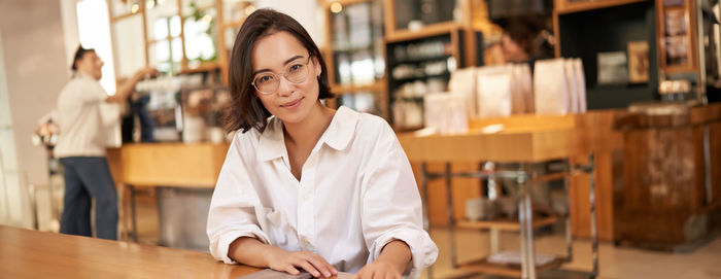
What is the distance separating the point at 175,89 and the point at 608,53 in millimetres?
3347

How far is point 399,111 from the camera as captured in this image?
20.3ft

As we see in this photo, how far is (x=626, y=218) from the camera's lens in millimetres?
4492

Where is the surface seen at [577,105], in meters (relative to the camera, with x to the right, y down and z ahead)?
(1.19, -0.19, 3.62)

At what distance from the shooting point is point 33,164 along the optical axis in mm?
3365

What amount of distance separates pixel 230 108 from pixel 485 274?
2.68 metres

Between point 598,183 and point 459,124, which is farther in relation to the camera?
point 598,183

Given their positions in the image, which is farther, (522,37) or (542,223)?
(522,37)

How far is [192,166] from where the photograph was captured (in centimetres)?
417

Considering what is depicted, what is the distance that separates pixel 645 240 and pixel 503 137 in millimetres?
2055

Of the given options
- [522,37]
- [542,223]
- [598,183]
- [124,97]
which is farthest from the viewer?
[522,37]

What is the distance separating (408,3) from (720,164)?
296cm

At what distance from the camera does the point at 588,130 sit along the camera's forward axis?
333cm

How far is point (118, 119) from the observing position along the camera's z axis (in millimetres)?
4215

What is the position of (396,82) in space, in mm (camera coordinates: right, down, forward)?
(342, -546, 6363)

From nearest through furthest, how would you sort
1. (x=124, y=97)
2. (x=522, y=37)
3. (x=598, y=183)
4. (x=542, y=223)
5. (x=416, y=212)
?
(x=416, y=212) → (x=542, y=223) → (x=124, y=97) → (x=598, y=183) → (x=522, y=37)

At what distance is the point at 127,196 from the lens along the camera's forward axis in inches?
181

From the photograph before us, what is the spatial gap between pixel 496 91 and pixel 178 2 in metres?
2.11

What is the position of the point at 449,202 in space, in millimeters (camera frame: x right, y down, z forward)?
(494, 348, 3662)

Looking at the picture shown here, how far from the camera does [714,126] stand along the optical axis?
465 centimetres

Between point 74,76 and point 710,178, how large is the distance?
4036 mm

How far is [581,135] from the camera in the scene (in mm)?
3250

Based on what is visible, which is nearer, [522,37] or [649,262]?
[649,262]
